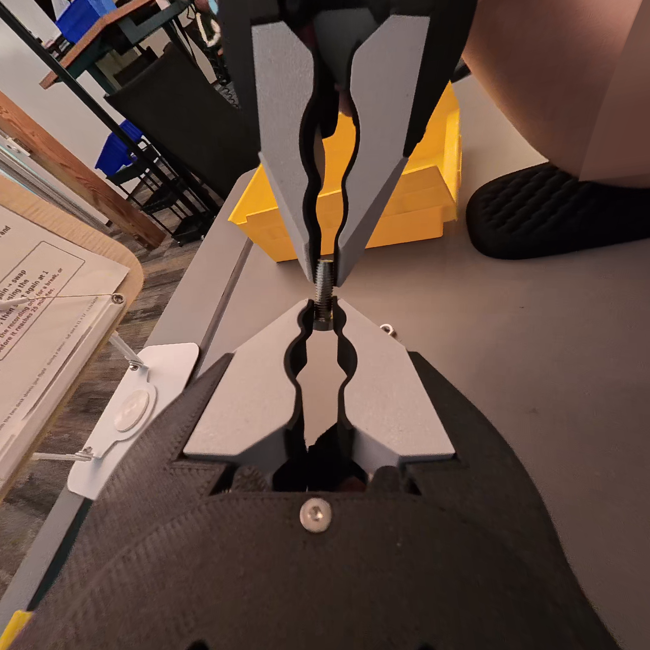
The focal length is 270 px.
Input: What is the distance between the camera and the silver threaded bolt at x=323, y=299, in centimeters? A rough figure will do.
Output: 14 cm.
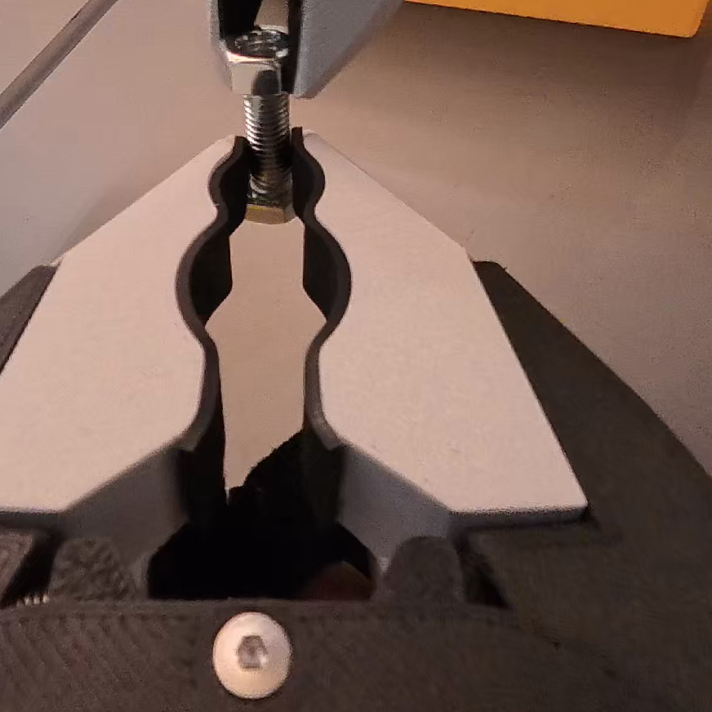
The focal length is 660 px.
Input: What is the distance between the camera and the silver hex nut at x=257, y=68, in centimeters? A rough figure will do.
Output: 11 cm.
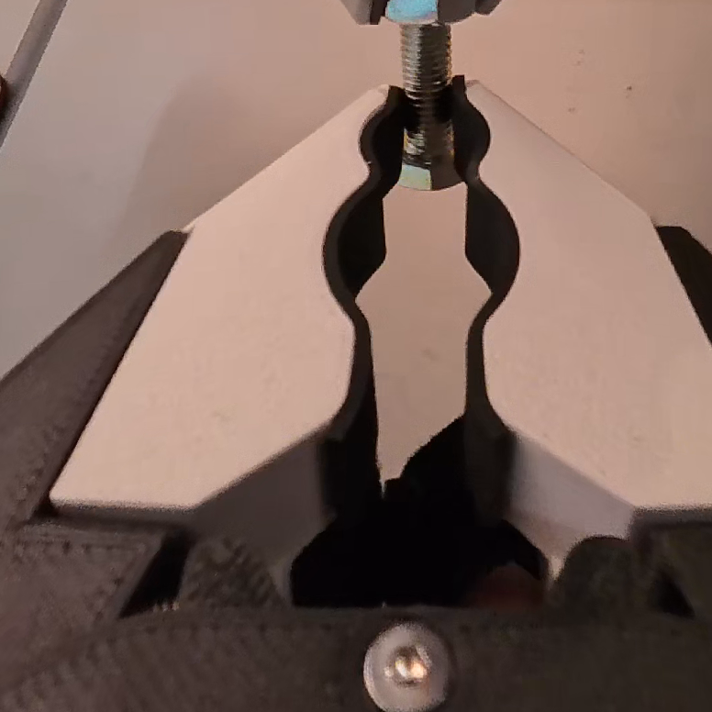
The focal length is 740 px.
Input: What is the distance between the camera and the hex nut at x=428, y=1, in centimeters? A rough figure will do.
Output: 11 cm.
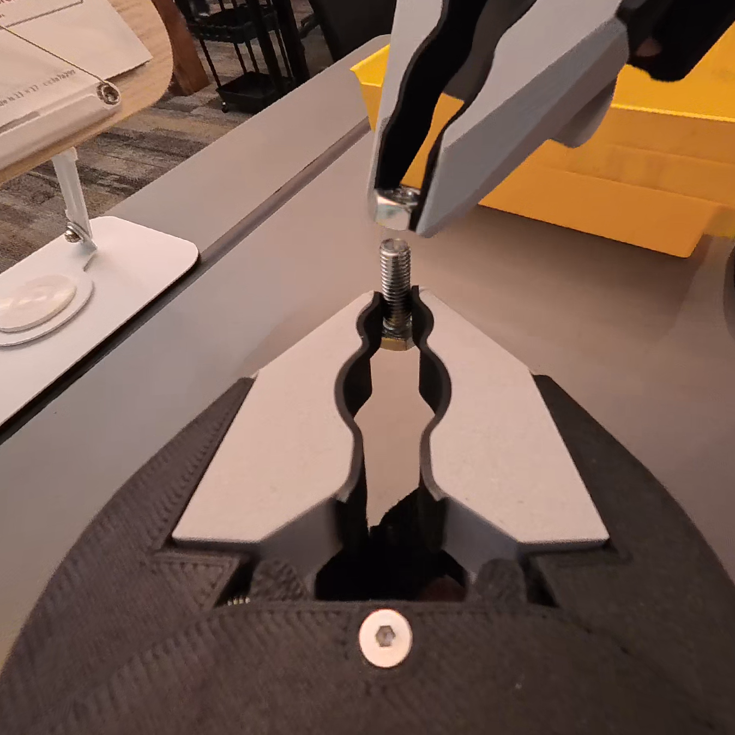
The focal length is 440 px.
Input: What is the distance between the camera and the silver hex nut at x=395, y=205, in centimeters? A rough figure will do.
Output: 12 cm.
